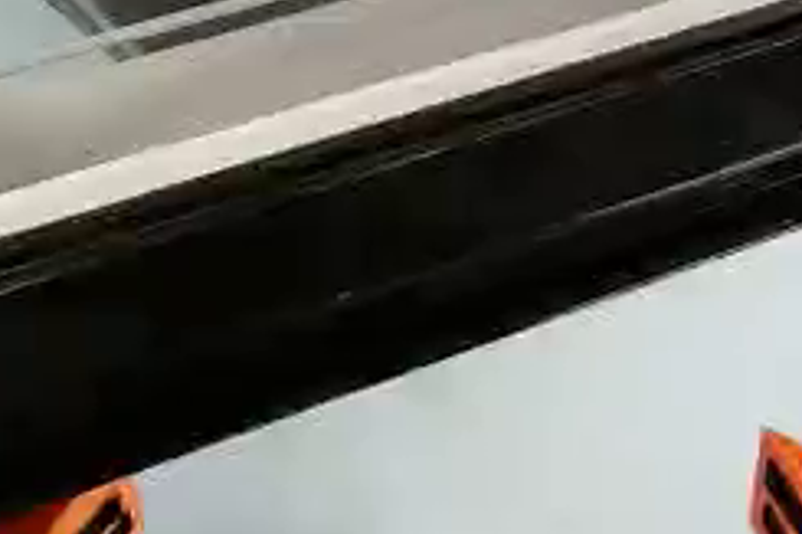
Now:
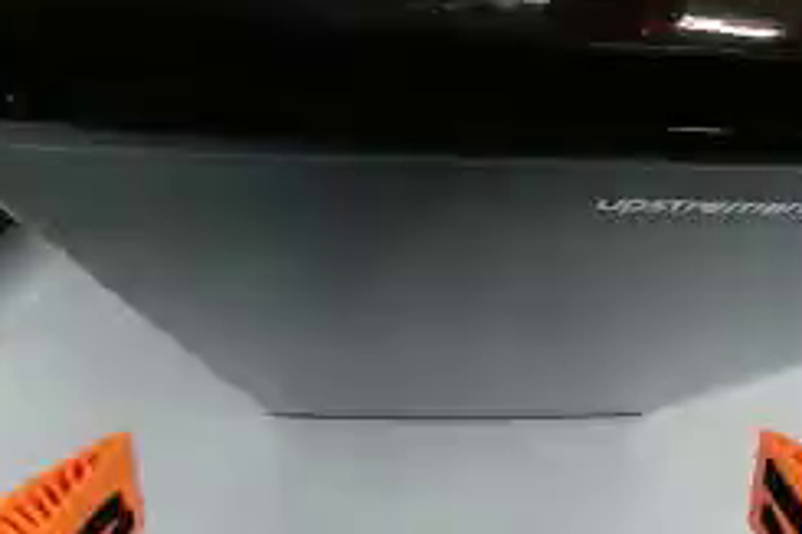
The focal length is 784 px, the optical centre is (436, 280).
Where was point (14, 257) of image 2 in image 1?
out of view
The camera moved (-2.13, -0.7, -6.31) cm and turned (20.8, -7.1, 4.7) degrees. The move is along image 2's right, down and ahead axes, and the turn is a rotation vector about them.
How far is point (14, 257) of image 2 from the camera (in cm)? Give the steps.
Same point in image 1: out of view, so can't triangulate
Estimated depth ~ 97.5 cm
